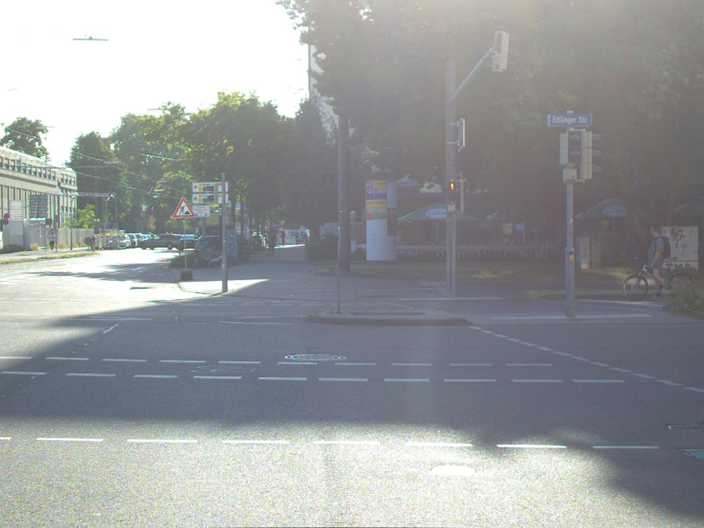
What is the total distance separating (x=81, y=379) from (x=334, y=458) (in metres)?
5.99

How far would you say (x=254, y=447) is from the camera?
1118 cm

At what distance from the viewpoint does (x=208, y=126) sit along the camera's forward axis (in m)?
76.3

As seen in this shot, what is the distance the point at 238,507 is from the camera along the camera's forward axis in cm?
880

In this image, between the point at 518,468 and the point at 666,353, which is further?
the point at 666,353

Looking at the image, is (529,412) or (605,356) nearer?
(529,412)

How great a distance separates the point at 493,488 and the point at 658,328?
14.2 m

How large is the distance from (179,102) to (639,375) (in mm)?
63275

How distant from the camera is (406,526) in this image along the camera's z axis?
8.33 meters

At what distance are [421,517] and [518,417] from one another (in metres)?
5.00

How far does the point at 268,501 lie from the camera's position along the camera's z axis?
899cm

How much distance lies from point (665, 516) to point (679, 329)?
1489cm

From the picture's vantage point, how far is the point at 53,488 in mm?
9322

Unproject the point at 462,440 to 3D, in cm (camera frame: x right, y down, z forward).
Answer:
(86, 138, 1185)

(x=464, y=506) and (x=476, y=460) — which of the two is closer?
(x=464, y=506)

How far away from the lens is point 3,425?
482 inches

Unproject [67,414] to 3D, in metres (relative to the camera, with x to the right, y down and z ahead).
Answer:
(-2.47, 1.30, 13.05)

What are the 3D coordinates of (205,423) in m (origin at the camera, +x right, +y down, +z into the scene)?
(-1.23, 1.32, 12.59)

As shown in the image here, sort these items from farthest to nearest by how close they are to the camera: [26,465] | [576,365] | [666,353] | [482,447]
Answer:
[666,353] → [576,365] → [482,447] → [26,465]

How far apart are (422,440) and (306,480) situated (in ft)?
6.90

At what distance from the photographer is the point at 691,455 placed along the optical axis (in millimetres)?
11338

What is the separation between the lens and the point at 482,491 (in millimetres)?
9551

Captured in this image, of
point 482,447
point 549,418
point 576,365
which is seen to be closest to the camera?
point 482,447
